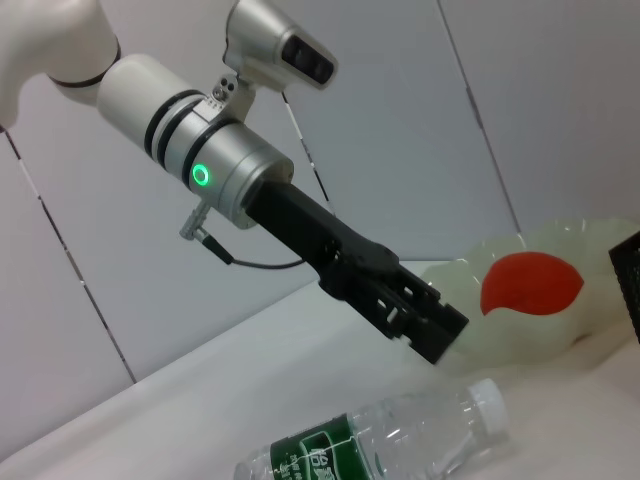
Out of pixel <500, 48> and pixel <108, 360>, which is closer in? Pixel <500, 48> is nearer the lens.
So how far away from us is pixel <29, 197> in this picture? I'd say 81.5 cm.
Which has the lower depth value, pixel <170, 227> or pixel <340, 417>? Pixel <340, 417> sits closer.
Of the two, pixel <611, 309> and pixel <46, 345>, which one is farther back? I think pixel <46, 345>.
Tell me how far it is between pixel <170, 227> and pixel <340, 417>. Just about 56.7 cm.
